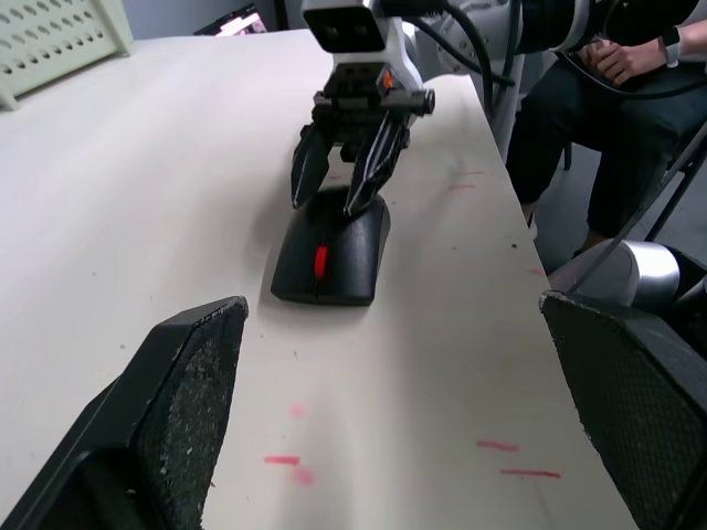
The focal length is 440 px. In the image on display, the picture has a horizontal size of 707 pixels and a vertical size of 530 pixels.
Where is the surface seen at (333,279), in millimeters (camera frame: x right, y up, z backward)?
(-12, -7, -234)

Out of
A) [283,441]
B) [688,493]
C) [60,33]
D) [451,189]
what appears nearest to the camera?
[688,493]

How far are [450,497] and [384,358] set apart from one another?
0.069 meters

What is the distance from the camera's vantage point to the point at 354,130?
0.935 ft

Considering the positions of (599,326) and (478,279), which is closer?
(599,326)

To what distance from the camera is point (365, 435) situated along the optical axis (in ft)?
0.607

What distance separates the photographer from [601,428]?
80 mm

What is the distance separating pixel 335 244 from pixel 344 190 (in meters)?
0.048

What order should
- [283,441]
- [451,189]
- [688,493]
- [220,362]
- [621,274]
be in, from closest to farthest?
[688,493] → [220,362] → [283,441] → [451,189] → [621,274]

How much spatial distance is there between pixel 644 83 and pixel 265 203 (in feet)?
3.066

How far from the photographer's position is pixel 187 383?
69 mm

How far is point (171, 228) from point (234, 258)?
0.068 metres

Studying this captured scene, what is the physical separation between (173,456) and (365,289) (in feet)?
0.569

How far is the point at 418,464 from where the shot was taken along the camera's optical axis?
17.4cm

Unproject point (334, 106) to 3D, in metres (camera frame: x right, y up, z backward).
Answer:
(-0.014, 0.102, -0.275)

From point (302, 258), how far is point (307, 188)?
5.0 cm

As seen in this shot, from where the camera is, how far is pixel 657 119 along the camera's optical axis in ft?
2.860

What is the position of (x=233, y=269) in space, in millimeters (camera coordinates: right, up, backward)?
(-77, -2, -274)

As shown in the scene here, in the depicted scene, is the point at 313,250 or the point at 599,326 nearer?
the point at 599,326

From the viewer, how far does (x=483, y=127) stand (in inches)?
15.34

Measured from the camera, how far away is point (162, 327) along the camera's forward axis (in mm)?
75

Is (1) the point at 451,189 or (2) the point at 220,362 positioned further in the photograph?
(1) the point at 451,189

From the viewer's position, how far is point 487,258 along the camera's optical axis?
0.260 m
